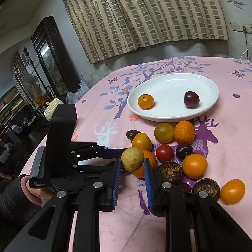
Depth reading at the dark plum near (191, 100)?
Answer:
24.1 cm
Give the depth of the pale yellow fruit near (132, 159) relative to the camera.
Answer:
12.0 cm
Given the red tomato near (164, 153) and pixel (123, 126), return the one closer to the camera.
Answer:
The red tomato near (164, 153)
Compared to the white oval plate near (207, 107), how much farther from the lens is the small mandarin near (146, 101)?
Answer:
10.4 cm
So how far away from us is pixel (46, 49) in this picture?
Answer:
118.8 cm
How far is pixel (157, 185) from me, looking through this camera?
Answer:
7.5 cm
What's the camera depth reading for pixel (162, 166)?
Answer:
17.1 cm
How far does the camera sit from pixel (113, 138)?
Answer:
29.4 cm
